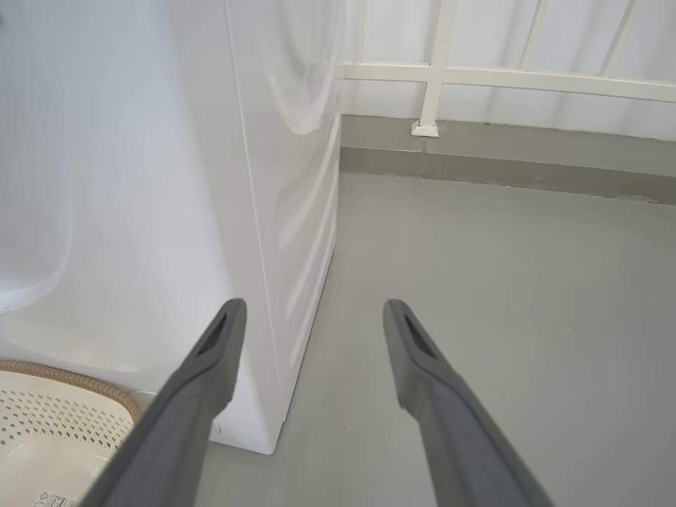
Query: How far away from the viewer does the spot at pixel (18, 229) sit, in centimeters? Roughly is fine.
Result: 23
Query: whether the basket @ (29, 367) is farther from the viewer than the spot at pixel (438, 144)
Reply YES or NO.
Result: NO
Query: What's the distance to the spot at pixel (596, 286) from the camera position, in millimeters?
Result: 701
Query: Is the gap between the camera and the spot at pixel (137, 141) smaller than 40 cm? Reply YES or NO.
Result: YES
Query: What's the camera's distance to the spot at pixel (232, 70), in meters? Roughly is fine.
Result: 0.17
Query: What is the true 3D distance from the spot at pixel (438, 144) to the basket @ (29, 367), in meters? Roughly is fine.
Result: 1.03
